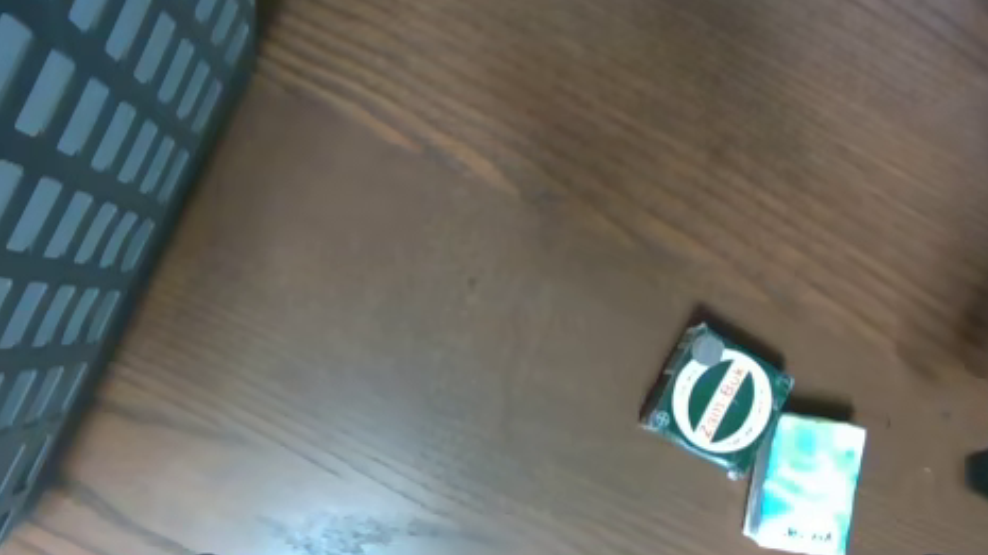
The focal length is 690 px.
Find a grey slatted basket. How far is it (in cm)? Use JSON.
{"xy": [24, 224], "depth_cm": 22.5}
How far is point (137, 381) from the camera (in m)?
0.365
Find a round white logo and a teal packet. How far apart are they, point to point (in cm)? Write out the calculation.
Round white logo: at (721, 398), depth ≈ 37.7 cm
Teal packet: at (808, 483), depth ≈ 37.8 cm
Difference across the image ≈ 6.7 cm
Depth difference = 37.8 - 37.7 = 0.1 cm
Distance = √(difference across the image² + depth difference²) = √(6.7² + 0.1²) = 6.7 cm
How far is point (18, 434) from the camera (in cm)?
29.1
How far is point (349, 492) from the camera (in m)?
0.377
